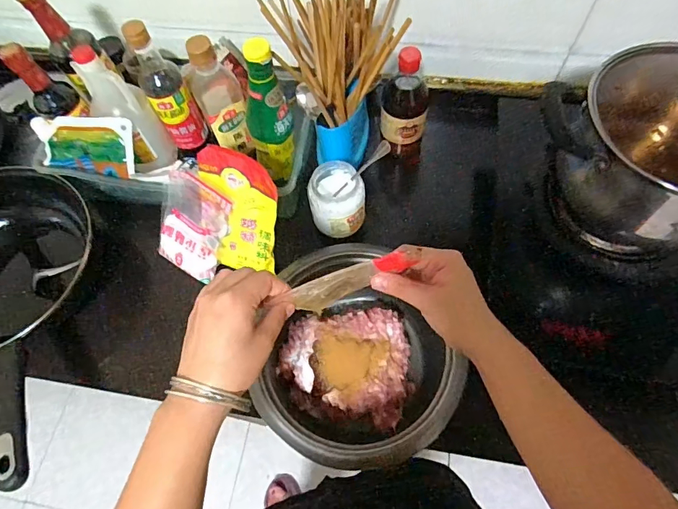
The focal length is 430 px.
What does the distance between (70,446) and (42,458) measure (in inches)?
2.94

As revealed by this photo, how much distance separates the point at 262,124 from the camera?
0.601m

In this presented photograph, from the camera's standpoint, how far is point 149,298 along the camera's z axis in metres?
0.762

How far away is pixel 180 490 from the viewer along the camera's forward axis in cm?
28.4

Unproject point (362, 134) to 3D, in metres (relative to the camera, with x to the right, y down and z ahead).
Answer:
(0.040, -0.204, 0.723)

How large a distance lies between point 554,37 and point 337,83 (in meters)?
0.366

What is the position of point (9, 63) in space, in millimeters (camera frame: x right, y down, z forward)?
(-439, -254, 569)

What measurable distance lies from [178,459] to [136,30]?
1.809ft

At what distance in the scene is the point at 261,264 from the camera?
644 millimetres

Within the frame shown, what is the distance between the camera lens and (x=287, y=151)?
25.88 inches

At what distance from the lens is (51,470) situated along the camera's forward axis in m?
1.333

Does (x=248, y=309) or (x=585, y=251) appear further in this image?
(x=585, y=251)

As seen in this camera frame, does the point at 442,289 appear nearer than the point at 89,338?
Yes

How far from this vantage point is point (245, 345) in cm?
31.9

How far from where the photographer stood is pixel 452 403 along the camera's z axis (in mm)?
482

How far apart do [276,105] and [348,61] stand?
0.139 m

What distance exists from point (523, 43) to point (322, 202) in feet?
1.472

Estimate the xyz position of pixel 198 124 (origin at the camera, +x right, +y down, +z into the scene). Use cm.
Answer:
(-23.6, -21.8, 71.7)

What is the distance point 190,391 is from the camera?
301mm

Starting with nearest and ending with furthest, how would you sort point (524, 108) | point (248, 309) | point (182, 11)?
point (248, 309) → point (524, 108) → point (182, 11)

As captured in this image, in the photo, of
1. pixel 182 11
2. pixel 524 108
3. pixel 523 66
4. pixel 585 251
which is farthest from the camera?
pixel 182 11

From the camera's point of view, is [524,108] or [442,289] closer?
[442,289]

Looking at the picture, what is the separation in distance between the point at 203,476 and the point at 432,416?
10.69 inches
